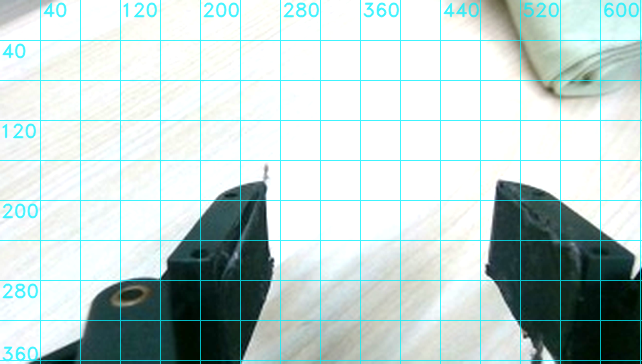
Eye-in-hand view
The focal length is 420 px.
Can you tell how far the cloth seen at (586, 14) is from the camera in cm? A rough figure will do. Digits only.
15

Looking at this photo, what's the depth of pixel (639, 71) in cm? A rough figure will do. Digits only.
16

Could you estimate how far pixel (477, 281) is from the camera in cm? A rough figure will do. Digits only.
12

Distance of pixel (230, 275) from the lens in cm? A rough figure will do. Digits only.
7

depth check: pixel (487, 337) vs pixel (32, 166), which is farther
pixel (32, 166)

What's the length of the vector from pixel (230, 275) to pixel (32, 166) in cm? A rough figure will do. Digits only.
10

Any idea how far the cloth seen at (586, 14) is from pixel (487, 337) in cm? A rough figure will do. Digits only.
12

